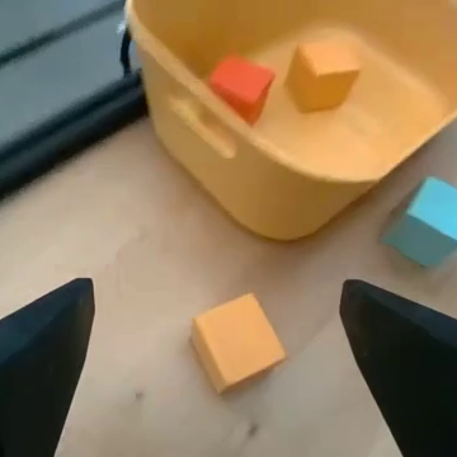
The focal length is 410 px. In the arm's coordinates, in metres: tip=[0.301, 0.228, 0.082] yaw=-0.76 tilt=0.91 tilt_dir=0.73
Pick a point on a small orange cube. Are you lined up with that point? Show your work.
Small orange cube: pixel (239, 342)
Spot straight below the gripper: (185, 379)
Offset right in the image ≈ 0.019 m
Offset up in the image ≈ 0.009 m
Image right, in the arm's axes = (cos(yaw), sin(yaw)) = (cos(-0.76), sin(-0.76)) = (0.725, -0.689)
Image up, in the arm's axes = (-sin(yaw), cos(yaw)) = (0.689, 0.725)
Move = offset right * image right + offset up * image up = 0.019 * (0.725, -0.689) + 0.009 * (0.689, 0.725) = (0.020, -0.007) m
Goal = tip + move = (0.301, 0.228) + (0.020, -0.007) = (0.321, 0.221) m
Length of the move = sqrt(0.020^2 + (-0.007)^2) = 0.021 m
Lined up (within 0.02 m)? 0.021 >= 0.02, so no
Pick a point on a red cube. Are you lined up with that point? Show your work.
Red cube: pixel (243, 86)
Spot straight below the gripper: (185, 379)
Offset right in the image ≈ 0.031 m
Offset up in the image ≈ 0.150 m
Image right, in the arm's axes = (cos(yaw), sin(yaw)) = (cos(-0.76), sin(-0.76)) = (0.725, -0.689)
Image up, in the arm's axes = (-sin(yaw), cos(yaw)) = (0.689, 0.725)
Move = offset right * image right + offset up * image up = 0.031 * (0.725, -0.689) + 0.150 * (0.689, 0.725) = (0.126, 0.087) m
Goal = tip + move = (0.301, 0.228) + (0.126, 0.087) = (0.427, 0.315) m
Length of the move = sqrt(0.126^2 + 0.087^2) = 0.153 m
Lined up (within 0.02 m)? 0.153 >= 0.02, so no
